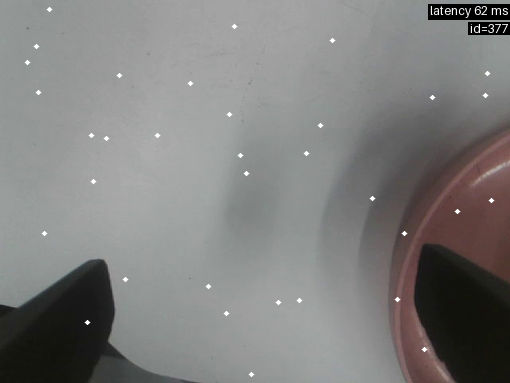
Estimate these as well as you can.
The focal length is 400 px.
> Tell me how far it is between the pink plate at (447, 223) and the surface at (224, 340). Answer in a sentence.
The vector from the pink plate at (447, 223) to the surface at (224, 340) has a length of 6.0in.
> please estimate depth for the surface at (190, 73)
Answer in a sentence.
The camera sees the surface at (190, 73) at a depth of 8.8in.
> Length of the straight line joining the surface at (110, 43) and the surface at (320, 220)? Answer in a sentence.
The direct distance between the surface at (110, 43) and the surface at (320, 220) works out to 6.1in.
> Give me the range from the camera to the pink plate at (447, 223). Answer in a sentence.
Along the camera's viewing axis, the pink plate at (447, 223) is 9.4in out.
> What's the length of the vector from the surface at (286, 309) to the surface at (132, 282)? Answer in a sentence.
Measured in 3D, the distance from the surface at (286, 309) to the surface at (132, 282) is 3.7in.
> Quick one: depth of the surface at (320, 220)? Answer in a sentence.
The camera is separated from the surface at (320, 220) by 9.4in.
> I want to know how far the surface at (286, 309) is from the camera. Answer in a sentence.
In camera coordinates, the surface at (286, 309) has a depth of 9.6in.
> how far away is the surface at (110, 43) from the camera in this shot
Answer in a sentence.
The distance from the camera to the surface at (110, 43) comes out to 8.6in.
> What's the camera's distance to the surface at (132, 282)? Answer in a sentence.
The range from the camera to the surface at (132, 282) is 9.4in.
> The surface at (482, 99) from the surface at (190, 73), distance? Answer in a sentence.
The surface at (190, 73) lies at a distance from the surface at (482, 99) of about 6.6in.
